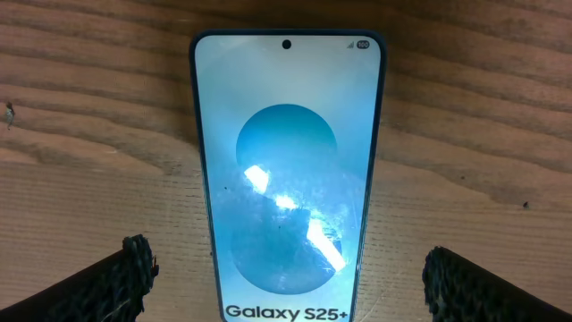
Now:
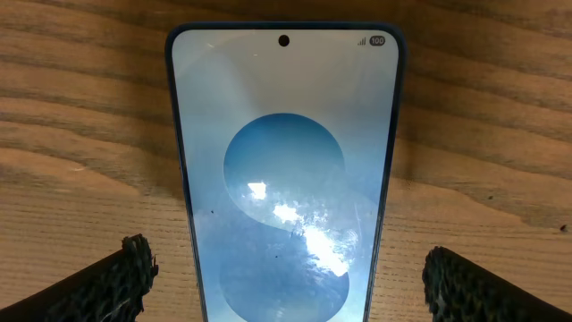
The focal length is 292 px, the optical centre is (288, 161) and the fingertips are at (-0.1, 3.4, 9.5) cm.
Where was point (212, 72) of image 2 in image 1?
[228, 69]
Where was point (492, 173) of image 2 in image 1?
[464, 156]
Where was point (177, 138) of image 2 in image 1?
[197, 125]
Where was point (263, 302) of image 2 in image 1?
[267, 268]
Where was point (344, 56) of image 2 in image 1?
[336, 58]
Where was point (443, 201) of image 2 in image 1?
[422, 181]
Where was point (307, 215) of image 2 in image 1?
[306, 191]
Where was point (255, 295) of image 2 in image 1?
[260, 261]
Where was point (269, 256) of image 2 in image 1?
[273, 226]
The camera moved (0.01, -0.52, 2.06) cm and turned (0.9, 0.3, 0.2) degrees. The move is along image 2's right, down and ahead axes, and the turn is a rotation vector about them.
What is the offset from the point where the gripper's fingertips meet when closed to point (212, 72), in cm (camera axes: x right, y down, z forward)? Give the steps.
Match in image 1: (228, 69)
Lens distortion: small, but the shift is too small to rely on once the turn is undone
Estimated depth ≈ 9.2 cm
Right of the camera = (x - centre x) * depth / focal length = (212 - 288) * 9.2 / 292 = -2.4 cm
Down from the camera = (y - centre y) * depth / focal length = (72 - 161) * 9.2 / 292 = -2.8 cm
From the fingertips = (right, down, depth) - fingertips = (-2.4, -2.8, 9.2) - (-0.1, 3.4, 9.5) = (-2.3, -6.2, -0.3) cm
Is that point where the fingertips would close? no
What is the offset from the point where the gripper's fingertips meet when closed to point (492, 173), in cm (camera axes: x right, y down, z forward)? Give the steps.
Match in image 1: (464, 156)
Lens distortion: small
Without the rotation = (464, 156) rotated by (-0.9, -0.3, -0.2) degrees = (462, 160)
Parallax in x = 462 - 492 = -30 px
Pixels from centre = 462 - 288 = 174 px
Depth = (focal length * move right - pixels from centre * move ahead) / parallax = (292 * 0.01 - 174 * 2.06) / (-30) = (2.92 - 358.44) / (-30) = -355.52 / (-30) = 11.9 cm
Right of the camera ≈ 8.5 cm
Down from the camera ≈ 0.5 cm
From the fingertips = (right, down, depth) - fingertips = (8.5, 0.5, 11.9) - (-0.1, 3.4, 9.5) = (8.6, -2.9, 2.4) cm
Is that point where the fingertips would close? no
